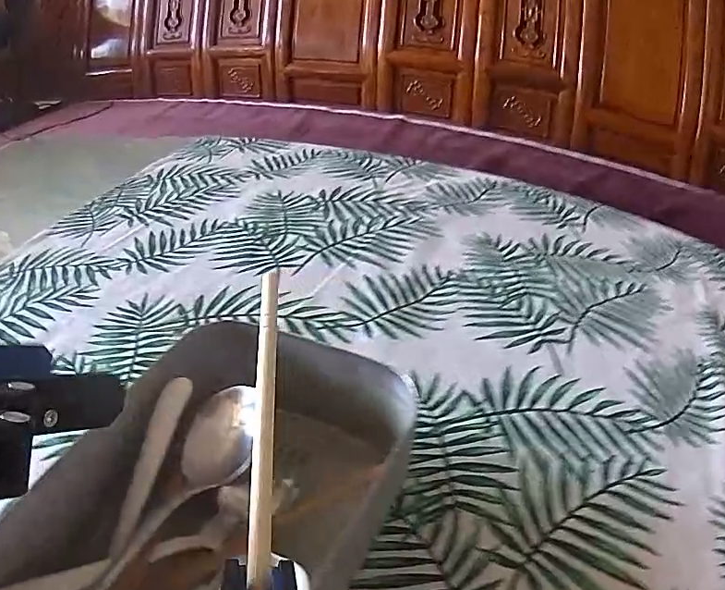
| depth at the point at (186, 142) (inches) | 28.2 |
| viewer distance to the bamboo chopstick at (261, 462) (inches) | 5.5 |
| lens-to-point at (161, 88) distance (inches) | 58.9 |
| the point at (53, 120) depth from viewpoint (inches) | 55.2 |
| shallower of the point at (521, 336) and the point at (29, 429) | point at (29, 429) |
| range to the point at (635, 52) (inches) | 40.5 |
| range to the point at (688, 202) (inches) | 37.7 |
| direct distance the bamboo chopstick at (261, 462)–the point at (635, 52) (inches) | 48.2 |
